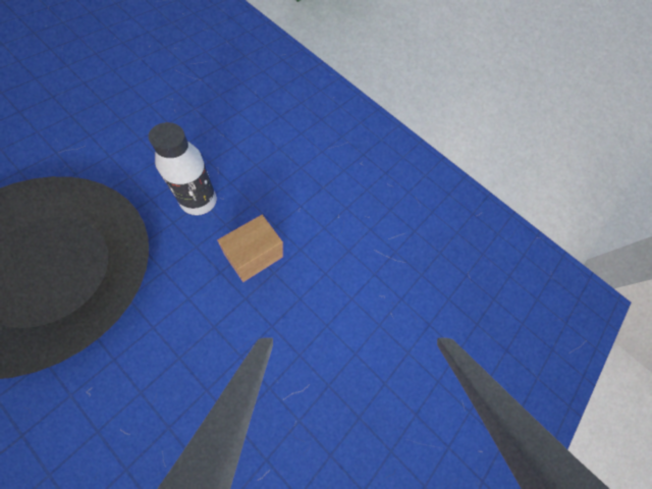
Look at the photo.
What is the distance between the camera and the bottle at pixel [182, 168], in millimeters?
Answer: Around 282 millimeters.
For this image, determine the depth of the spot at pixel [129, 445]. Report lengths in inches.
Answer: Around 10.3 inches.
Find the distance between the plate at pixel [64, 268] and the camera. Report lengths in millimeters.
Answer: Around 308 millimeters.
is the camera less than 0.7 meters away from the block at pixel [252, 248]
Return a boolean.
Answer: True
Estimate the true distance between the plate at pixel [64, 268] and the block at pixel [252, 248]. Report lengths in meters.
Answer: Around 0.198 meters.
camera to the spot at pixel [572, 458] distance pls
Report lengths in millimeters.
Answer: Around 60 millimeters.
